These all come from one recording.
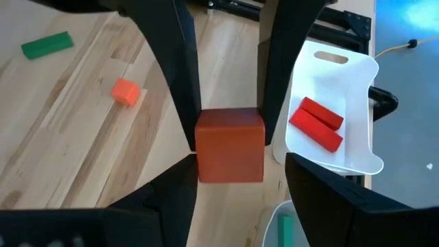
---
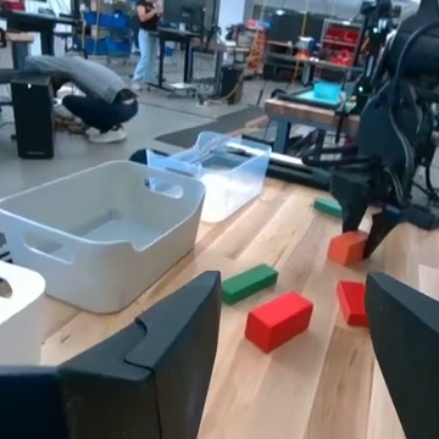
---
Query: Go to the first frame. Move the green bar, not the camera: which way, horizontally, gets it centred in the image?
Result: Right
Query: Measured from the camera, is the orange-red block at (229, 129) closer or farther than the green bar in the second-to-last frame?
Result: Closer
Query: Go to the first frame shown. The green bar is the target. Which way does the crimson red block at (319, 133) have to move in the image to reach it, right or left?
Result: Left
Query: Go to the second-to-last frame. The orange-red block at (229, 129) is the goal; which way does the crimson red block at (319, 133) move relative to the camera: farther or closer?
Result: Closer
